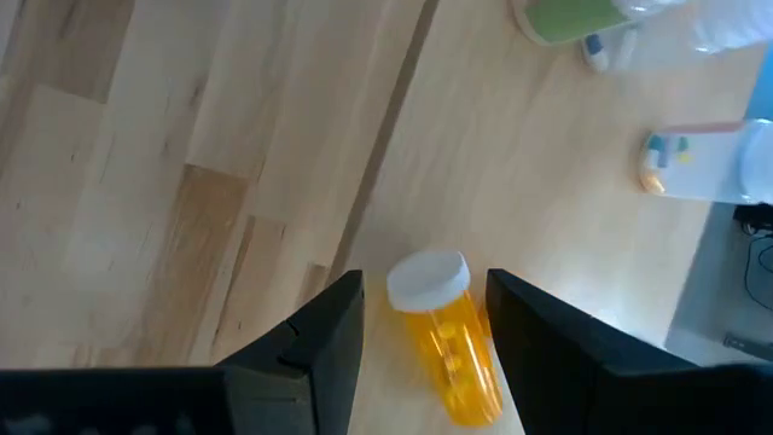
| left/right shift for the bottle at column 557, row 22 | Right: 4.5 centimetres |
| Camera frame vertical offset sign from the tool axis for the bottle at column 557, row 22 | Up |
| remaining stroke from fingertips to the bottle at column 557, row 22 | 5.1 centimetres |
